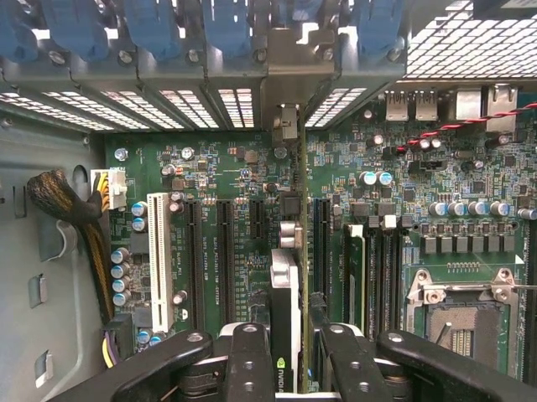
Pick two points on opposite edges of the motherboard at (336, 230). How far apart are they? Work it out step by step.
Actual size ≈ 27.6 cm
Edge pixels: (109, 214), (529, 244)
Apparent size = √((529 − 109)² + (244 − 214)²) = 421 px
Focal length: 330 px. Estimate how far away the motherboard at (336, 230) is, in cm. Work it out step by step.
Depth = focal length × actual size / apparent size = 330 × 27.6 / 421 = 21.6 cm
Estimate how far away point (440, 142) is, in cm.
20.0
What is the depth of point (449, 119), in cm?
19.1
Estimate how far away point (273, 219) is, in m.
0.21
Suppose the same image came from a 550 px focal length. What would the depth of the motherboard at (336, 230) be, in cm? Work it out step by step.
Depth = focal length × actual size / apparent size = 550 × 27.6 / 421 = 36.1 cm
